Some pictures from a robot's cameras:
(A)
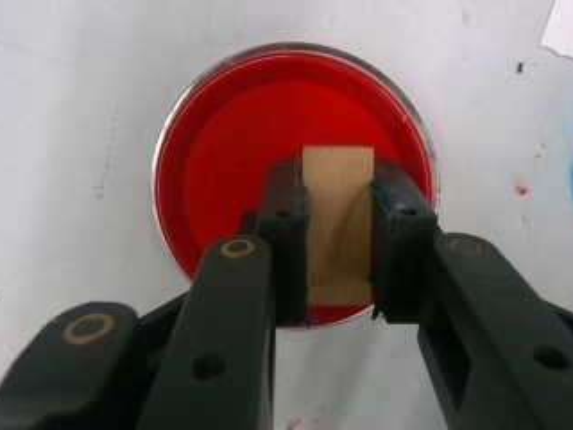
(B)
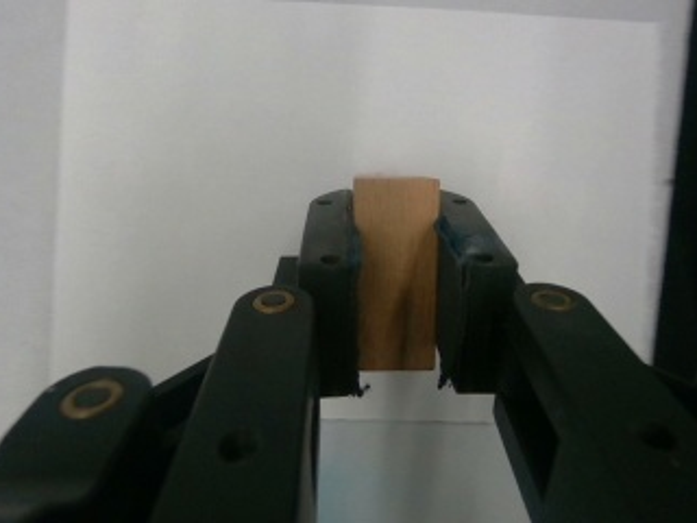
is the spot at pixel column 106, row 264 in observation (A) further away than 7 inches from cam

No

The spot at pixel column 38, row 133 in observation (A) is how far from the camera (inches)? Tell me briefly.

Approximately 5 inches.

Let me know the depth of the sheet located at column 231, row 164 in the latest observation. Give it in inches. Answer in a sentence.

I'd estimate 5 inches.

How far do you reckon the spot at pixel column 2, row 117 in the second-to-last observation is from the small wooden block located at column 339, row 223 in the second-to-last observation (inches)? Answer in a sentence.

The distance is about 4 inches.

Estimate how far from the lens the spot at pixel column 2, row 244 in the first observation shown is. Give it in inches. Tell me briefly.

Close to 5 inches.

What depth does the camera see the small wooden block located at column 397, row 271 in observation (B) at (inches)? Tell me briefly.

Close to 4 inches.

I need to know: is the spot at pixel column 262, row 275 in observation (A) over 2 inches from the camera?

Yes

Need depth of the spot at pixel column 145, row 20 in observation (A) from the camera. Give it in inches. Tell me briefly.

Roughly 4 inches from the viewpoint.

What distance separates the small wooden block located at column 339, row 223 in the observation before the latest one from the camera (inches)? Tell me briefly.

4 inches from the camera.

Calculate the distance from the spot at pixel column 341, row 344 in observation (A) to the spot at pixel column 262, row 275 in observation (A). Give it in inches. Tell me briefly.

roughly 3 inches

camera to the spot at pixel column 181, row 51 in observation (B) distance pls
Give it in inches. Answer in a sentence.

I'd estimate 5 inches.

